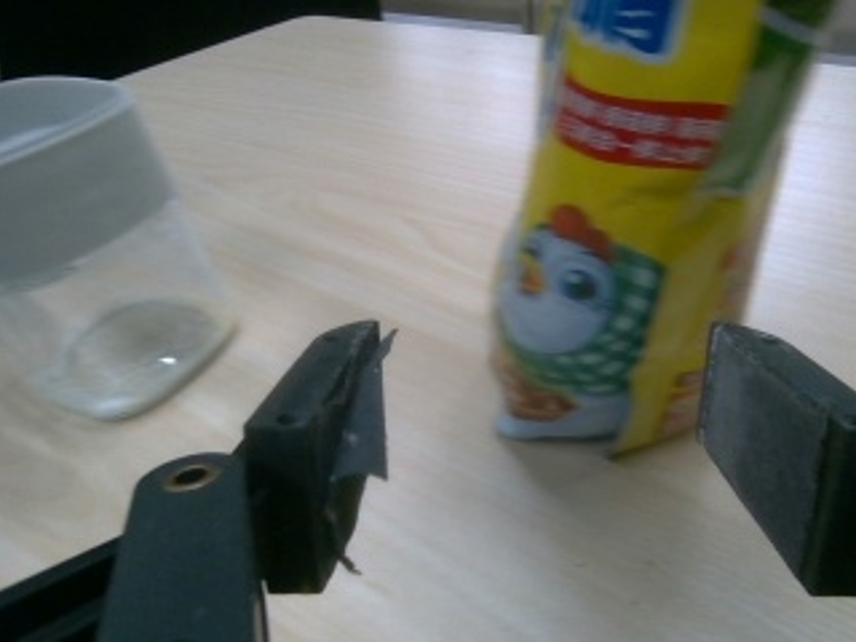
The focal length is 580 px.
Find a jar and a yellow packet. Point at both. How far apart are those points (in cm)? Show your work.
Jar: at (65, 258), depth ≈ 18.1 cm
Yellow packet: at (672, 73), depth ≈ 9.6 cm
Difference in the image plane ≈ 16.5 cm
Depth difference = 18.1 - 9.6 = 8.5 cm
Straight-line distance = sqrt(difference in the image plane^2 + depth difference^2) = sqrt(16.5^2 + 8.5^2) = 18.6 cm
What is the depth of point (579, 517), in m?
0.17
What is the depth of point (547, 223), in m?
0.13
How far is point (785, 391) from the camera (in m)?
0.08
